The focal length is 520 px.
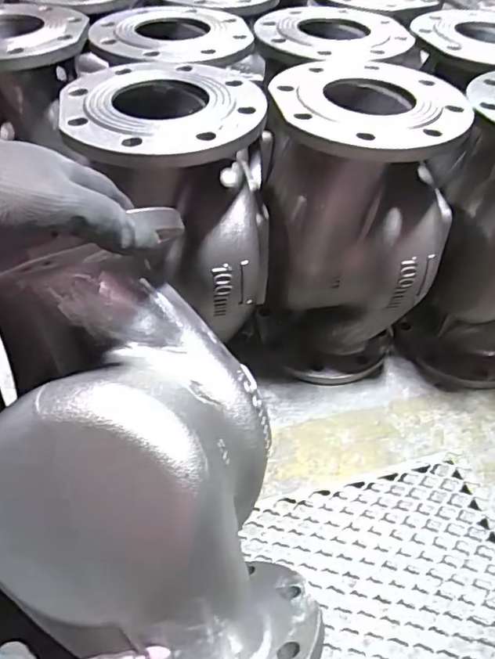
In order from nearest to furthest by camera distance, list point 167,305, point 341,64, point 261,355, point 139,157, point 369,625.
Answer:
point 167,305, point 139,157, point 369,625, point 341,64, point 261,355

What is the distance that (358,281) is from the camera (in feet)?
2.013

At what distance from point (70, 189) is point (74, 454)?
0.532 feet

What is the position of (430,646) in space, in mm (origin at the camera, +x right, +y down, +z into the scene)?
(184, 320, 522)

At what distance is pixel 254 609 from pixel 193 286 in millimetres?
329

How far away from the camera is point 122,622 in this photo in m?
0.346

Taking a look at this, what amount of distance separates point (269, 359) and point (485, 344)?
0.317 meters

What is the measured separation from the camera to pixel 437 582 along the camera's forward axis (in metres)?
0.563

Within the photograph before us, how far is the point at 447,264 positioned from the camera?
0.662 m

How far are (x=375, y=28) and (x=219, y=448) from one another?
60.8 cm

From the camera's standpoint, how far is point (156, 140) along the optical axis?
1.570 ft

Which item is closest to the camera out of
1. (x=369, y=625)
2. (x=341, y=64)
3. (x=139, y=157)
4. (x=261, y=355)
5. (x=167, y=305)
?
(x=167, y=305)

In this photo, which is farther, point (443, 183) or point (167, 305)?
point (443, 183)

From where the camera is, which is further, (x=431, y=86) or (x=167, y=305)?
(x=431, y=86)

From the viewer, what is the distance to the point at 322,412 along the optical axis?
0.713 meters

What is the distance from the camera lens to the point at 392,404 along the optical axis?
2.362 feet

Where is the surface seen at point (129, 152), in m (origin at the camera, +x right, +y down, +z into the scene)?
(-0.107, -0.161, 0.470)

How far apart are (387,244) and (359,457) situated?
0.895 ft

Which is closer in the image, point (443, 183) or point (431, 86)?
point (431, 86)

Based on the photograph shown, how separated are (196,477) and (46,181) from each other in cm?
19.6

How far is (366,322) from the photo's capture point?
68.5 centimetres

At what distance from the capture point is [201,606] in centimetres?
34.9

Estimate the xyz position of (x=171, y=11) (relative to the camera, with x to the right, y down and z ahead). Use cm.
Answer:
(-10.8, -45.4, 73.9)
